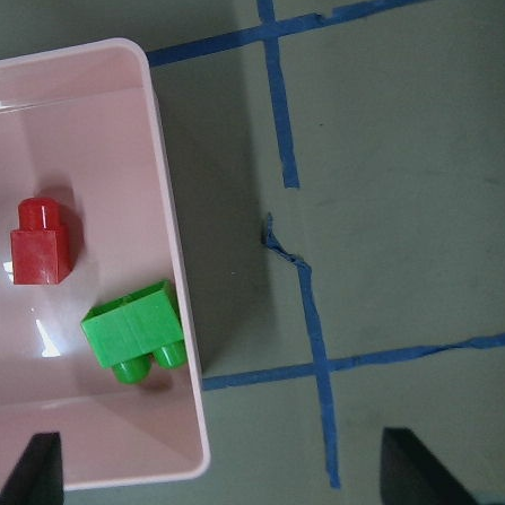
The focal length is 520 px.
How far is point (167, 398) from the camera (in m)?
0.387
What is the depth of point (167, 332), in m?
0.355
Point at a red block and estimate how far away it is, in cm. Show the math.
Location: (40, 241)
Edges: (41, 198), (41, 284)
Size in the image = 284 − 198 = 86 px
True size ≈ 5.9 cm
Depth = focal length × true size / size in the image = 520 × 5.9 / 86 = 35.7 cm
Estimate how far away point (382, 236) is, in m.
0.393
